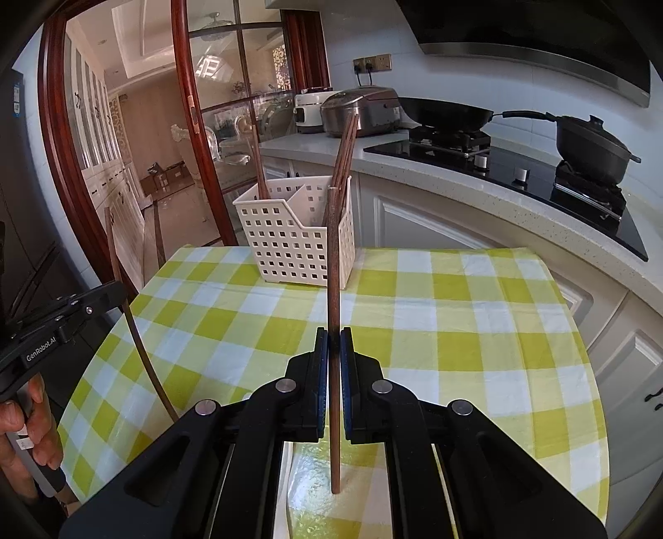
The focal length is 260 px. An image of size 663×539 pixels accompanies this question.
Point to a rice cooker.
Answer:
(359,110)

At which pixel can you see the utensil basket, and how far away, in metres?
[290, 245], 0.345 metres

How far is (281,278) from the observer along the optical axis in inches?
15.60

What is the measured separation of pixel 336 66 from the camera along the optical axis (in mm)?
1136

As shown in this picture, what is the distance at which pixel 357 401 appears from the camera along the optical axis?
0.246ft

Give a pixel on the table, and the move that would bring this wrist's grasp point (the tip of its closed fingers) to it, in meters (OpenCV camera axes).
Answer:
[456,332], offset (0.155, 0.037, 0.163)

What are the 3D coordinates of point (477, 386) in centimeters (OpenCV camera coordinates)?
(16.0, 12.4, 23.0)

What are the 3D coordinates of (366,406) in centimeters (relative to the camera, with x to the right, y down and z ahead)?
(1.1, 4.3, 7.5)

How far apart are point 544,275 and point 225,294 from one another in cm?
56.0

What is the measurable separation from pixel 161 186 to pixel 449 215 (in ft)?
18.29

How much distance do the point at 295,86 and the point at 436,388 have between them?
5.493 feet

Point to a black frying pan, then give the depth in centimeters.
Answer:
(446,112), 53.4 centimeters

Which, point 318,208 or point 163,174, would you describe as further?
point 163,174

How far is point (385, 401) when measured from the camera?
73mm

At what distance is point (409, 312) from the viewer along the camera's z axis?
329mm

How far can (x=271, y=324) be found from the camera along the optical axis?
0.34 meters

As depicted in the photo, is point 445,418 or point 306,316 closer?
point 445,418

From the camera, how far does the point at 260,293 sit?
1.292 ft

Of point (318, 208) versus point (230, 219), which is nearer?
point (318, 208)

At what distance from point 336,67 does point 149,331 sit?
1.57 metres

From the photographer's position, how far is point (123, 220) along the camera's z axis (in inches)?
67.11
